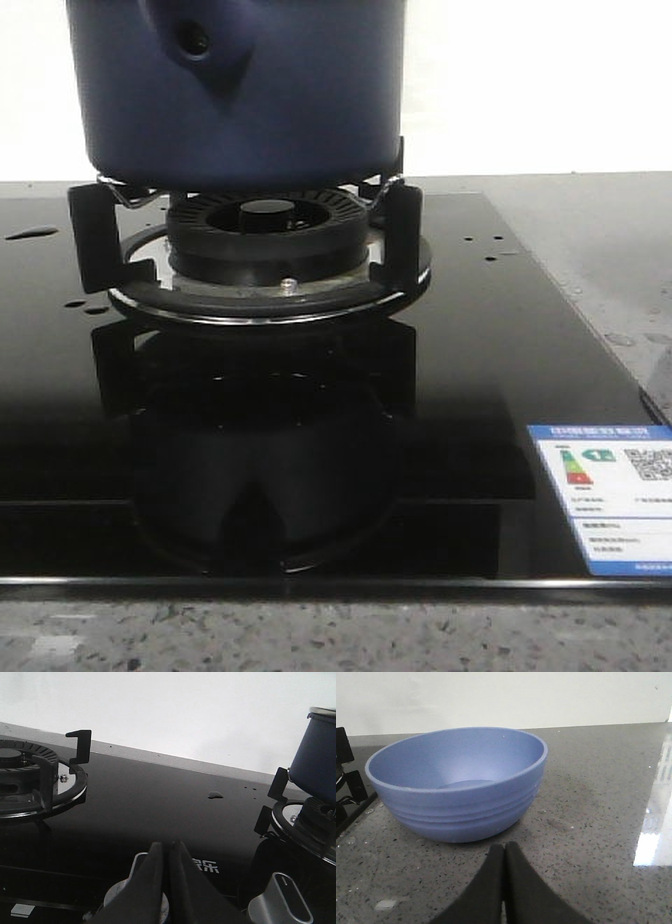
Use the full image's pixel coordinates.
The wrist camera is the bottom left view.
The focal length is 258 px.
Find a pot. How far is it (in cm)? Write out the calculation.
Position in the image: (316, 751)
Edges: (312, 707), (312, 795)
Size in the image = 795 - 707 = 88 px
Real size ≈ 10.9 cm
Depth = focal length · real size / size in the image = 258 · 10.9 / 88 = 32.0 cm
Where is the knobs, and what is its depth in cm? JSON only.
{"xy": [280, 902], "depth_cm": 16.0}
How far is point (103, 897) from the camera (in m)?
0.189
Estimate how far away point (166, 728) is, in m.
0.547
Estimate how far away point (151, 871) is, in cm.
8.6
